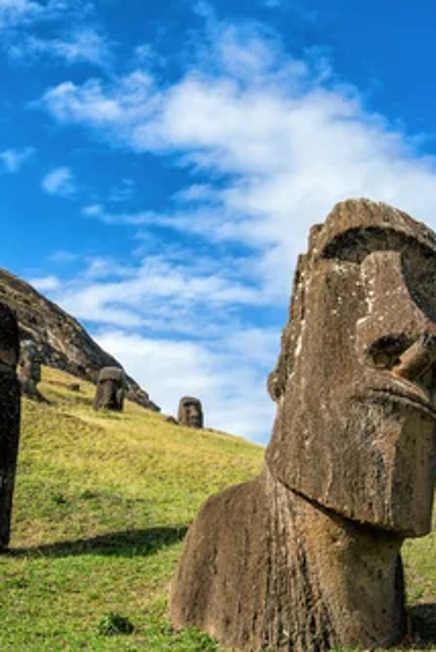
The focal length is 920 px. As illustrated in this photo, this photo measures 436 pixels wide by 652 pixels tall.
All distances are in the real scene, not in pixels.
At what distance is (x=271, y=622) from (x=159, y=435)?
29.8 metres

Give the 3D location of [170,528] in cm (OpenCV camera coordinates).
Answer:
(-94, 398, 1817)

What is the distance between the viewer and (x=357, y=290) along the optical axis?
975 centimetres

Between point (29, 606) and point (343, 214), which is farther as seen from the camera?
point (29, 606)

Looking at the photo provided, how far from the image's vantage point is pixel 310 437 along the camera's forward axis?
30.9ft

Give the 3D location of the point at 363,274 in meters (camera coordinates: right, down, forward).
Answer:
(1.55, -0.55, 9.80)

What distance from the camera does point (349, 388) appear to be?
932cm

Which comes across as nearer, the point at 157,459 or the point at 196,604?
the point at 196,604

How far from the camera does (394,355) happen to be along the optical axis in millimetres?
9367

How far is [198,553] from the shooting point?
10.6m

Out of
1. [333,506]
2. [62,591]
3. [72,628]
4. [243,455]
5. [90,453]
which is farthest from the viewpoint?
[243,455]

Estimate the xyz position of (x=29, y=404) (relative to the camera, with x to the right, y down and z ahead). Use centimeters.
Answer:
(-713, 297, 3476)

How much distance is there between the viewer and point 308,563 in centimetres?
945

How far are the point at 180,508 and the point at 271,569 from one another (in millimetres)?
11774

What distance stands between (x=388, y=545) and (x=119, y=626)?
3338 millimetres

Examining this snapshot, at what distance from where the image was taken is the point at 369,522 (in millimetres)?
9081

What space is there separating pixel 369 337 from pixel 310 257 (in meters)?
1.37

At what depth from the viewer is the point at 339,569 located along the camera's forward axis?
9395mm

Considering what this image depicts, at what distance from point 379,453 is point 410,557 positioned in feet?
21.1

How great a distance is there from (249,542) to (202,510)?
1284 mm

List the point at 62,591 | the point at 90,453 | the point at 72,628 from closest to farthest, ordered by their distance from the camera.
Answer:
the point at 72,628, the point at 62,591, the point at 90,453

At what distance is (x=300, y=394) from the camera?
9.71 m

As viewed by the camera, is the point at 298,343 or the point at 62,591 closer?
the point at 298,343
